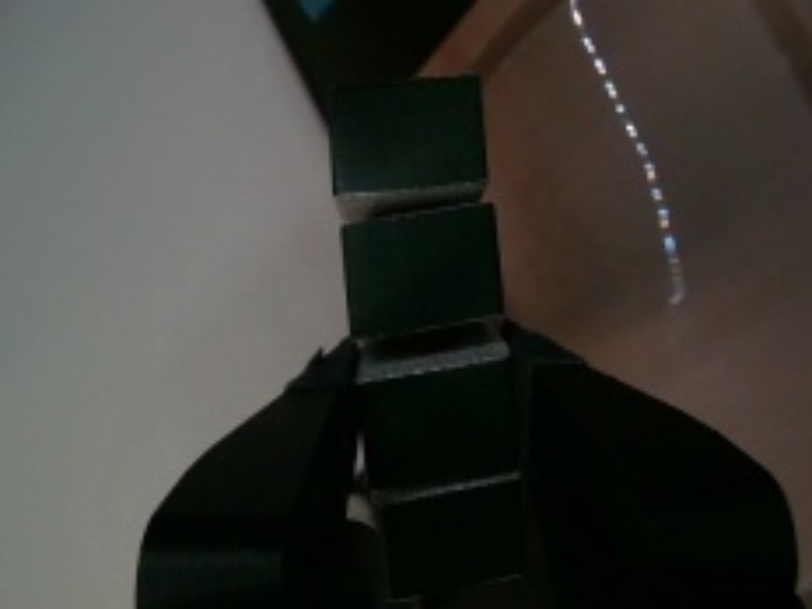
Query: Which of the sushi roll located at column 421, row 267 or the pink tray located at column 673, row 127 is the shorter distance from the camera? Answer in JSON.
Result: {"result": "sushi roll"}
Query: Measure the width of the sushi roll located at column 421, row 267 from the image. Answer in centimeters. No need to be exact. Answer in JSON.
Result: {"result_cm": 3}
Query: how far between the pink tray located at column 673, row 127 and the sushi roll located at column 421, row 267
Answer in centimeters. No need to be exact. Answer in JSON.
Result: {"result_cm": 14}
